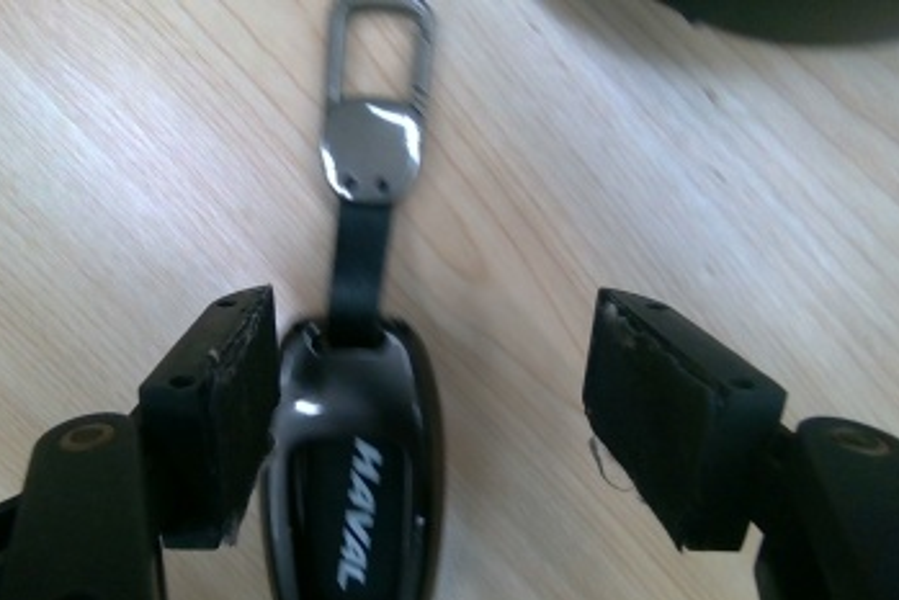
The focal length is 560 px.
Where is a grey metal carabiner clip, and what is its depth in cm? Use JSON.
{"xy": [372, 137], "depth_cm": 11.2}
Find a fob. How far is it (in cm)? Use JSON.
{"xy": [354, 475], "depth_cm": 10.3}
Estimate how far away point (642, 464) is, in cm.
8.0
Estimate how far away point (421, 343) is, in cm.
12.2
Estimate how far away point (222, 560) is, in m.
0.141
